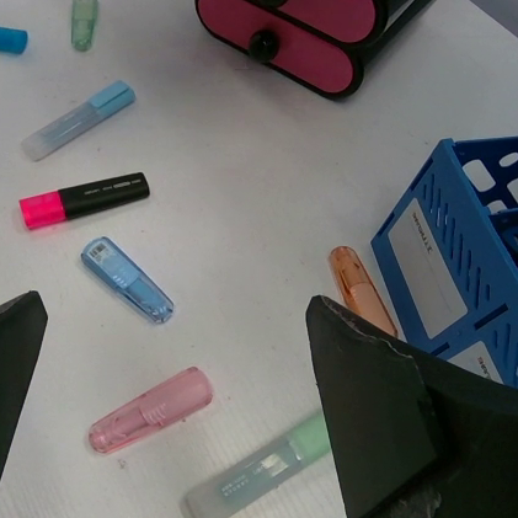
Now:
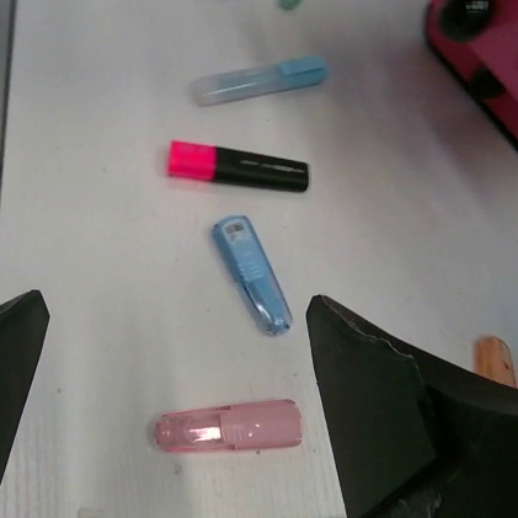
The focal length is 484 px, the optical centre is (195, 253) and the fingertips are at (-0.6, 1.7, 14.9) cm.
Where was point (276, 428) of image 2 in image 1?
[190, 395]
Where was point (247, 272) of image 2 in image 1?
[121, 280]
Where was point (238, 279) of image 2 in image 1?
[116, 290]
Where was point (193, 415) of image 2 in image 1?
[117, 414]
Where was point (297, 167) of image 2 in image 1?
[134, 179]
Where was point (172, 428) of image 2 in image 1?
[104, 432]
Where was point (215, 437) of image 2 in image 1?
[142, 423]
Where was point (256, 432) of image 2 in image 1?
[174, 405]
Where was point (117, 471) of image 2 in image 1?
[71, 488]
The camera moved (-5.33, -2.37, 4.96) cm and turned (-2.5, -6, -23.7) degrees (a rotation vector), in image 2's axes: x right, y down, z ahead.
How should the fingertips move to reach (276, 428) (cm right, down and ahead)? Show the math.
Same point in image 1: (190, 395)
Lens distortion: small
Corrected for the turn = (190, 395) rotated by (2.5, 6, 23.7) degrees = (187, 369)
Disparity in x = 187 - 276 = -89 px
Pixels from centre = 187 - 195 = -8 px
Depth = (focal length * move right - pixels from centre * move ahead) / disparity = (484 * (-5.33) - (-8) * 4.96) / (-89) = (-2579.72 - (-39.68)) / (-89) = -2540.04 / (-89) = 28.5 cm
Right of the camera = (x - centre x) * depth / focal length = (276 - 195) * 28.5 / 484 = 4.8 cm
Down from the camera = (y - centre y) * depth / focal length = (428 - 253) * 28.5 / 484 = 10.3 cm
From the fingertips = (right, down, depth) - fingertips = (4.8, 10.3, 28.5) - (-0.6, 1.7, 14.9) = (5.4, 8.6, 13.6) cm
Between the fingers? no
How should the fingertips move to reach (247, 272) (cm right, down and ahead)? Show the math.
Same point in image 1: (121, 280)
Lens distortion: small
Corrected for the turn = (121, 280) rotated by (2.5, 6, 23.7) degrees = (171, 238)
Disparity in x = 171 - 247 = -76 px
Pixels from centre = 171 - 195 = -24 px
Depth = (focal length * move right - pixels from centre * move ahead) / disparity = (484 * (-5.33) - (-24) * 4.96) / (-76) = (-2579.72 - (-119.04)) / (-76) = -2460.68 / (-76) = 32.4 cm
Right of the camera = (x - centre x) * depth / focal length = (247 - 195) * 32.4 / 484 = 3.5 cm
Down from the camera = (y - centre y) * depth / focal length = (272 - 253) * 32.4 / 484 = 1.3 cm
From the fingertips = (right, down, depth) - fingertips = (3.5, 1.3, 32.4) - (-0.6, 1.7, 14.9) = (4.1, -0.4, 17.5) cm
Between the fingers? no
